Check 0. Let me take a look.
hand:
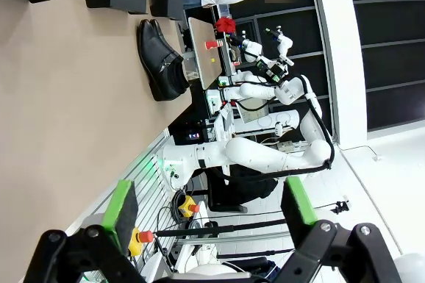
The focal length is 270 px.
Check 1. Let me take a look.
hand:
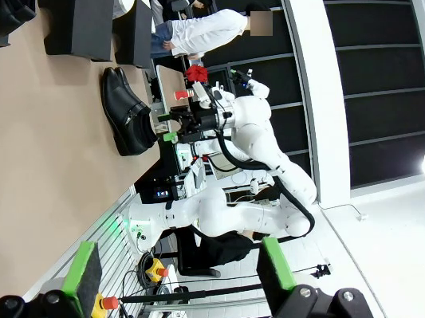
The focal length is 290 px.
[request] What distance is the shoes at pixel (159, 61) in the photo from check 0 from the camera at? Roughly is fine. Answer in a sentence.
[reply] I'd estimate 801 mm.
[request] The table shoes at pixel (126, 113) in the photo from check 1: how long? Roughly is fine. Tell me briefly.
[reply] About 267 mm.
